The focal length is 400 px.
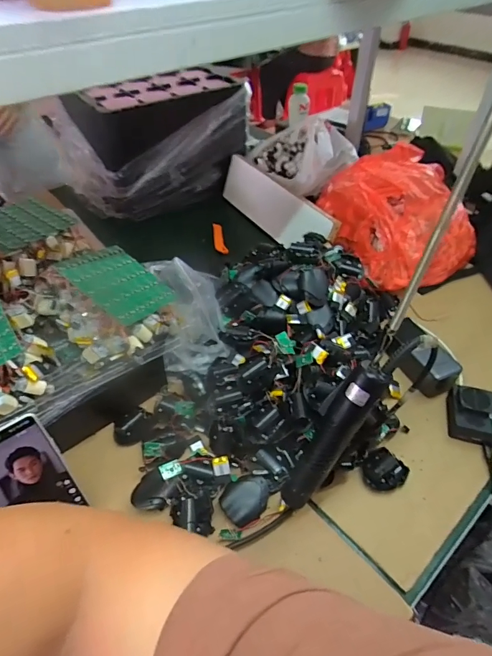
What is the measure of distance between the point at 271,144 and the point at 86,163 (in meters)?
0.47

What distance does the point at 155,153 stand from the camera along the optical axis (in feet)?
3.08

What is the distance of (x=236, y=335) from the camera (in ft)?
2.08

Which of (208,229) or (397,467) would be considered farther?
(208,229)

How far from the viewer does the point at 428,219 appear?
2.535 ft

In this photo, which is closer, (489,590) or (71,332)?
(71,332)

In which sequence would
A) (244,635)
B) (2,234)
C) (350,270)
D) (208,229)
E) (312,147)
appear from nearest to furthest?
(244,635)
(2,234)
(350,270)
(312,147)
(208,229)

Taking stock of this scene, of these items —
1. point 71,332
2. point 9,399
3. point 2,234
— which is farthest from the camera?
point 2,234

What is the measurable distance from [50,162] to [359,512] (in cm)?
111.8

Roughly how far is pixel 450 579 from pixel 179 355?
89.2 centimetres

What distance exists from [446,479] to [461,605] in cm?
65.1

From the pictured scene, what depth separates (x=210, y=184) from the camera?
42.55 inches

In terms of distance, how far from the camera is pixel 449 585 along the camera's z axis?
0.96m

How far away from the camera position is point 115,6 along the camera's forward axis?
0.34 m

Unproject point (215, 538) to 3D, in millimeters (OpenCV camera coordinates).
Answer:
(-37, 250, 477)

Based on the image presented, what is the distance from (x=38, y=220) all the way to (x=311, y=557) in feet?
2.01

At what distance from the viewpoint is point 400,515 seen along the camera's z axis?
510 millimetres

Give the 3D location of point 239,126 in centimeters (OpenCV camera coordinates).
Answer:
(-1.6, -50.6, 101.7)

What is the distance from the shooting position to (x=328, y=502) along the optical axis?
0.53 m

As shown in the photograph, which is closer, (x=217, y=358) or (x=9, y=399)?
(x=9, y=399)

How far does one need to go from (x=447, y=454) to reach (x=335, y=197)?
519 mm

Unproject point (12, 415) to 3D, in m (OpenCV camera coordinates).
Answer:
(-0.252, 0.095, 0.437)

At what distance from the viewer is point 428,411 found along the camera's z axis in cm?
60.9
